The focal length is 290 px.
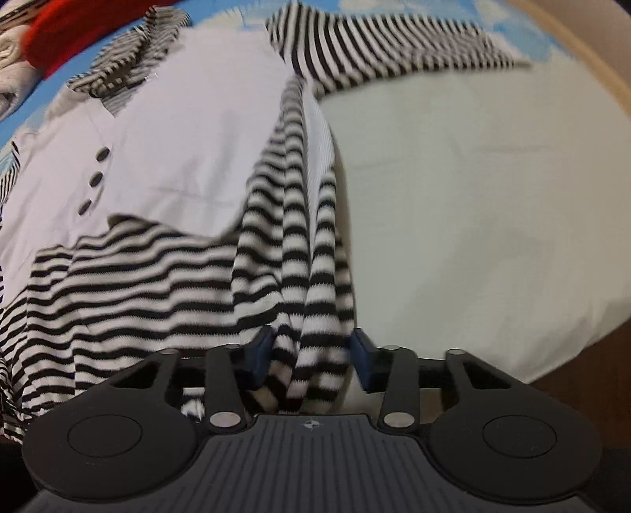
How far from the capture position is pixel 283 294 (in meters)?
0.167

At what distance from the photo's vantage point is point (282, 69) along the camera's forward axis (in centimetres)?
29.6

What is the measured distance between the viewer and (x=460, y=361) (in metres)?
0.082

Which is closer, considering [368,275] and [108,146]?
[368,275]

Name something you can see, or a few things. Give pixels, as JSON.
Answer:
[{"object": "red folded blanket", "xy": [51, 40]}]

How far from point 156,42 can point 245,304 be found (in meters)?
0.515

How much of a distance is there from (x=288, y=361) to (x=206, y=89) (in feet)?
1.045

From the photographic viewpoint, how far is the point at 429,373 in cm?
8.5

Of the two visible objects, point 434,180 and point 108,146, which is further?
point 108,146

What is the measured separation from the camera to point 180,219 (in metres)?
0.221

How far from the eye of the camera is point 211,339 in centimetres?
18.3

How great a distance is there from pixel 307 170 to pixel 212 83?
0.211m

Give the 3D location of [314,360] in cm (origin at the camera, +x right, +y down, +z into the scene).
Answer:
(0.0, 4.5, 14.0)

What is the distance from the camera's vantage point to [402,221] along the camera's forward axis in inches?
8.63

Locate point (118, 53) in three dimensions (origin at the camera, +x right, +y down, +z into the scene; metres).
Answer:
(-0.363, -0.394, 0.348)

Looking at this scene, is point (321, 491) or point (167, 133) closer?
point (321, 491)

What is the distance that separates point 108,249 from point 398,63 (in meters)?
0.368

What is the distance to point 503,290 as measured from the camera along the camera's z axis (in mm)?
193
